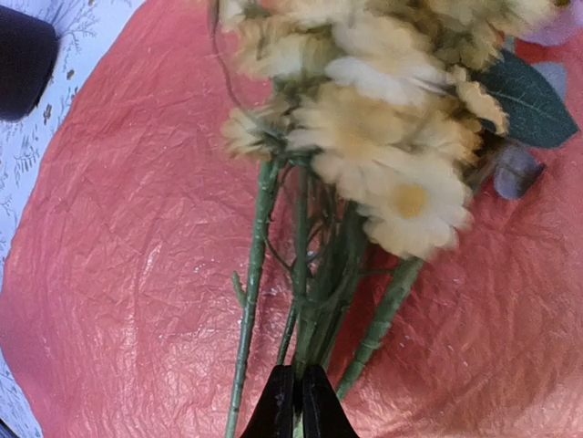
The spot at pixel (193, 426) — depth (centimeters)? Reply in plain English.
Seen from the camera, the spot at pixel (193, 426) lies at a depth of 13.4 centimeters.
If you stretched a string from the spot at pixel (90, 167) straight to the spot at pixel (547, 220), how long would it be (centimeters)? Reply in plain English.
The real-world distance between the spot at pixel (90, 167) and the spot at pixel (547, 220) is approximately 22.7 centimeters.
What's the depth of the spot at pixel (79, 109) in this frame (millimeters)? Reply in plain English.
Measured from the camera, the spot at pixel (79, 109) is 167 millimeters away.
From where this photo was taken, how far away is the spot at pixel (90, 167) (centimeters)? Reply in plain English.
Along the camera's viewing axis, the spot at pixel (90, 167) is 15.9 centimeters out.
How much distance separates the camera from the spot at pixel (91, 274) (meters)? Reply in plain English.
The spot at pixel (91, 274) is at a depth of 0.157 meters.
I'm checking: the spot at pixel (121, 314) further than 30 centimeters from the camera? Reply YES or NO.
NO
